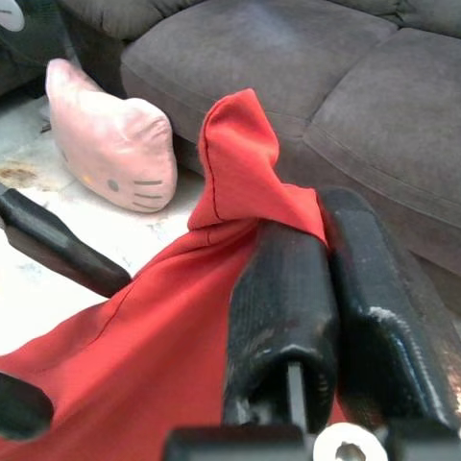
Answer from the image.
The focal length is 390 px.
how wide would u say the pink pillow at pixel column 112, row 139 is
In reality, the pink pillow at pixel column 112, row 139 is 372 mm wide.
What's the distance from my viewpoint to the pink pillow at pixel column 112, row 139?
As far as I can tell, the pink pillow at pixel column 112, row 139 is 953 mm from the camera.
